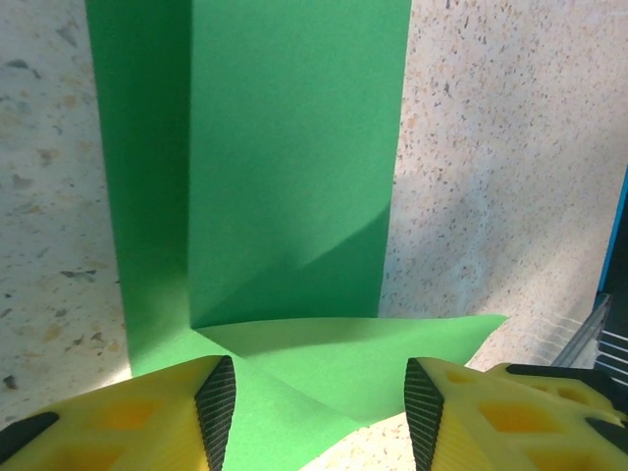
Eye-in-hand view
The real-world distance between the spot at (546,360) and the spot at (16,130) is approximately 0.468 m.
From the lens, the spot at (67,359) is about 0.087 m away.
Of the spot at (272,254) and the spot at (546,360), the one nearer the lens is the spot at (272,254).
Seen from the camera, the spot at (361,209) lies at a depth of 0.142 m.
Along the camera's viewing axis, the spot at (175,302) is 0.102 m out.
A string stretched from the spot at (361,209) to the spot at (175,302) would measure 0.074 m.
The spot at (16,130) appears at a camera distance of 0.072 m.
Judging by eye, the spot at (22,355) is 0.081 m from the camera.
